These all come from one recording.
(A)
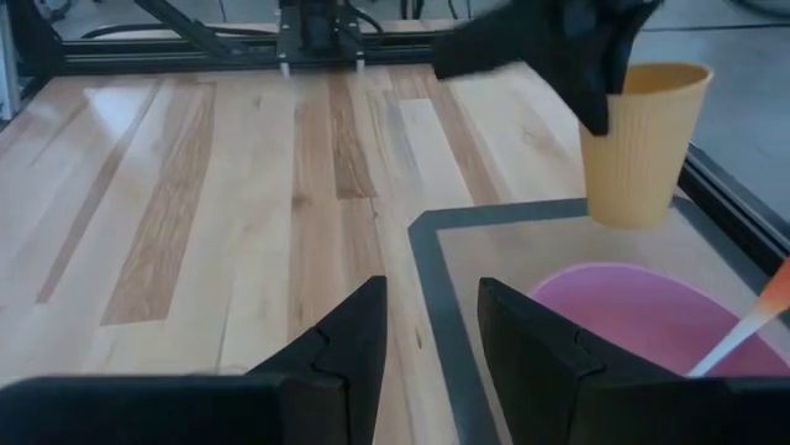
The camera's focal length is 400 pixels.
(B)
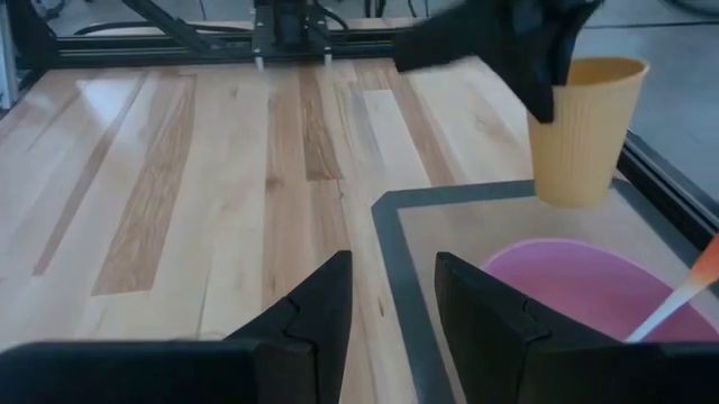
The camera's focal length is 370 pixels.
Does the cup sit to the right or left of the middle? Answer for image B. right
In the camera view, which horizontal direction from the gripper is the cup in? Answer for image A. right
